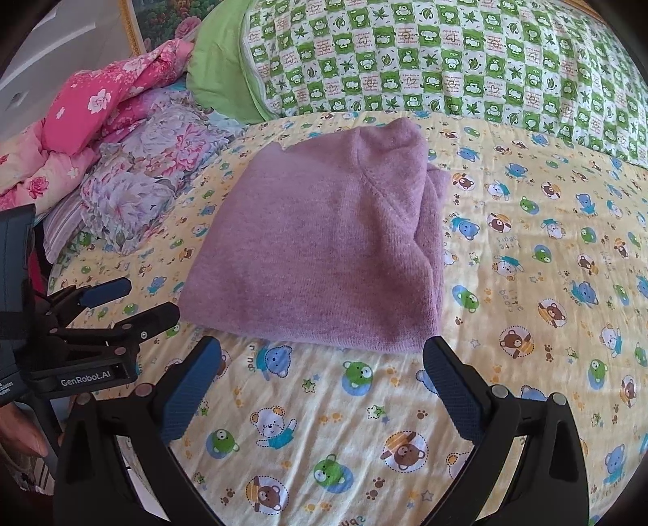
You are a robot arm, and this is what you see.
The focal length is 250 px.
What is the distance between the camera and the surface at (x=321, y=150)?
The surface at (x=321, y=150) has a depth from the camera of 30.8 cm.
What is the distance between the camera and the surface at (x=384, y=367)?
The surface at (x=384, y=367) has a depth from the camera of 17.5 cm.
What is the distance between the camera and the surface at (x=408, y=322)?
The surface at (x=408, y=322) has a depth from the camera of 13.9 cm.
